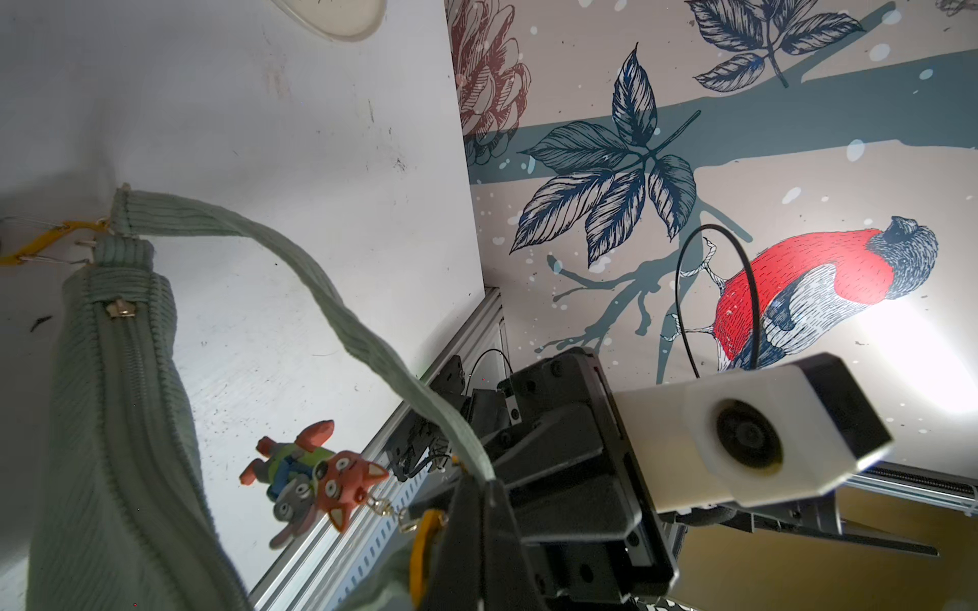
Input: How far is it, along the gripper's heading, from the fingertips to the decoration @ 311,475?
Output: Roughly 0.027 m.
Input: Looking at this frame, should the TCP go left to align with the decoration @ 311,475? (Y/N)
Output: Y.
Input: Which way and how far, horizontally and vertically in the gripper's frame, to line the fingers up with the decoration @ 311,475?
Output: 0.066 m to the left; 0.029 m down.
